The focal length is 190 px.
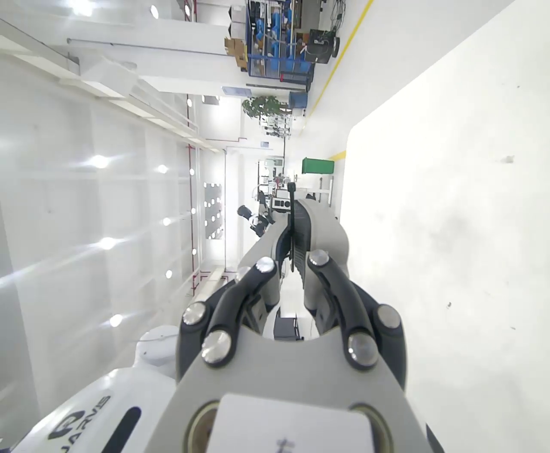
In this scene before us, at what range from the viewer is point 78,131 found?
3.497 meters

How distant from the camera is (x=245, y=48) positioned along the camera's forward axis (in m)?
3.793

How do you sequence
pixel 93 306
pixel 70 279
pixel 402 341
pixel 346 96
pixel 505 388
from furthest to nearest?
1. pixel 93 306
2. pixel 70 279
3. pixel 346 96
4. pixel 505 388
5. pixel 402 341

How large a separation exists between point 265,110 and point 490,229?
5910 millimetres

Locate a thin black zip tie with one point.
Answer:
(292, 227)

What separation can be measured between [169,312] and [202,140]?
5.247 metres

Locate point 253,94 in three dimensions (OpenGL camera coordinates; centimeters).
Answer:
(-94.8, 290.1, -472.4)

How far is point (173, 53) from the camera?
3.808 m

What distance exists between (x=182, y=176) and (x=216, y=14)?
430.7cm

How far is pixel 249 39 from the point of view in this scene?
3824 millimetres

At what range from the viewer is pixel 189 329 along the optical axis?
68mm

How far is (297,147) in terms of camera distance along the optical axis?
5.686 metres

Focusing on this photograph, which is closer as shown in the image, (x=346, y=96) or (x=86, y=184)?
(x=346, y=96)

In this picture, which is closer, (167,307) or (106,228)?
(106,228)

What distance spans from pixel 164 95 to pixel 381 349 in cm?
679.4

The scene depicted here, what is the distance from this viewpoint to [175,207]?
19.273 ft

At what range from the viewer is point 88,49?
10.699 ft

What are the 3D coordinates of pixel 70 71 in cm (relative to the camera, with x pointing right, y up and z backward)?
(-362.2, 229.0, -311.0)
